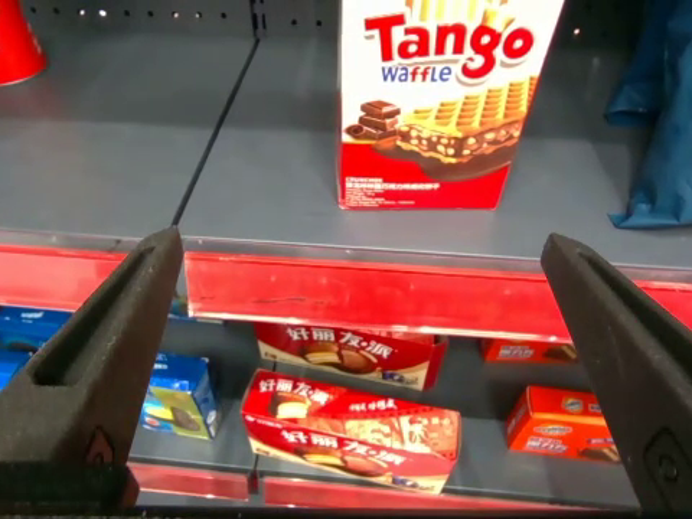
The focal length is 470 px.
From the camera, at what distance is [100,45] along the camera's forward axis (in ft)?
1.527

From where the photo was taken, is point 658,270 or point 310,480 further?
point 310,480

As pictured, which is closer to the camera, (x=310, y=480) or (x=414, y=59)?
(x=414, y=59)

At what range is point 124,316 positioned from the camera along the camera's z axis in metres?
0.088

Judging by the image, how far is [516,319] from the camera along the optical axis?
282mm

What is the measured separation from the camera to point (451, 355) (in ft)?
2.284

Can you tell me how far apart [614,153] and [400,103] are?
195mm

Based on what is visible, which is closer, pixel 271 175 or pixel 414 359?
pixel 271 175

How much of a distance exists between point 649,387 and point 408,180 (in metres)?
0.215

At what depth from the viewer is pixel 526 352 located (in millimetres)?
667

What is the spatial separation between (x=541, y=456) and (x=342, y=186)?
0.494 meters

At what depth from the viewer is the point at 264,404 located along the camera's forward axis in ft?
1.755

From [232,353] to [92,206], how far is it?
16.60 inches

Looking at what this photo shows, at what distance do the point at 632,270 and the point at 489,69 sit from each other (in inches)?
5.63

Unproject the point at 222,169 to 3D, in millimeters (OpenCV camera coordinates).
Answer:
(-88, -64, 333)

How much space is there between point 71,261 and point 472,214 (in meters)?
0.250

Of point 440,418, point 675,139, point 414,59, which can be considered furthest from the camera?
point 440,418

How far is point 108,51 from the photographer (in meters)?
0.457

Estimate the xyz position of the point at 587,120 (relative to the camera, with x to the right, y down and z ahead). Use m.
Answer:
(0.190, -0.110, 0.378)

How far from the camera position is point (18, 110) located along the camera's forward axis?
383mm

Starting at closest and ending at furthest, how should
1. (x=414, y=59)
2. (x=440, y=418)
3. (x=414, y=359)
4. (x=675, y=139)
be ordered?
(x=414, y=59), (x=675, y=139), (x=440, y=418), (x=414, y=359)

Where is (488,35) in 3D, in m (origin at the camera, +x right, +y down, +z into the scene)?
(0.067, -0.106, 0.224)

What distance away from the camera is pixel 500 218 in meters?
0.301
